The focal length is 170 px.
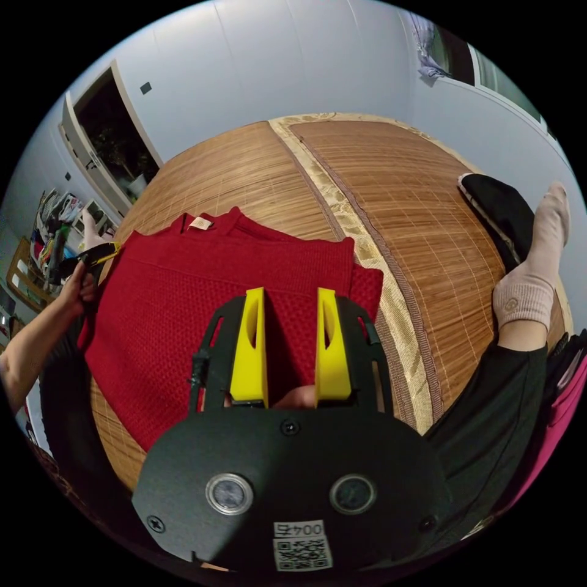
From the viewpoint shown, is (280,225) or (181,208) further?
(181,208)

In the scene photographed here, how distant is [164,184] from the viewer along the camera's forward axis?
52.2 centimetres

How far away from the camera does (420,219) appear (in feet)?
0.754

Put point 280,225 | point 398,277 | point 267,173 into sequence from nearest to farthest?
point 398,277
point 280,225
point 267,173

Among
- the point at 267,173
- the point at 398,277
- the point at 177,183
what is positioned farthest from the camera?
the point at 177,183

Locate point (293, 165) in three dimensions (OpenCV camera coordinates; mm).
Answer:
(-3, -333, 356)

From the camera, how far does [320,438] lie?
0.042 metres

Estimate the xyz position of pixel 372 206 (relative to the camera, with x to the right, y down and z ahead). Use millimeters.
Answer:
(133, -156, 252)

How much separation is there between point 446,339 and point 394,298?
0.086 metres

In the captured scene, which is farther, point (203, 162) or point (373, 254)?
point (203, 162)

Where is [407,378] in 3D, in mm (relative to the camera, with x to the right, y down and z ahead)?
(119, 86, 145)

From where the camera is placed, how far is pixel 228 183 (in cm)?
36.5

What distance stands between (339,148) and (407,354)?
22.23 inches

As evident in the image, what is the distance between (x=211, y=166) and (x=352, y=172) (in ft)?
1.658

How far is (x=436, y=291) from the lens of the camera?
175 millimetres

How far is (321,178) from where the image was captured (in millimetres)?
311

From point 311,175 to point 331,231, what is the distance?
0.191 metres

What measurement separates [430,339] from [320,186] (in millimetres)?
323

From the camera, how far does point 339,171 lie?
31.6 centimetres

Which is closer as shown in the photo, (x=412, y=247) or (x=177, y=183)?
(x=412, y=247)

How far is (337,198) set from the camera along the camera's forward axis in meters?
0.272

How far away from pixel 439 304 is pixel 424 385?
0.334 ft

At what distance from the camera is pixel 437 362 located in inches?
5.68
